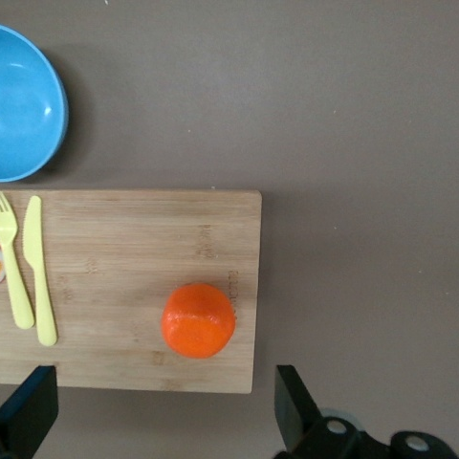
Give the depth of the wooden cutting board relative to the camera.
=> about 397 millimeters
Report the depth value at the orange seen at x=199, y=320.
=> about 346 millimeters
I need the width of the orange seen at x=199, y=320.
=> about 70 millimeters
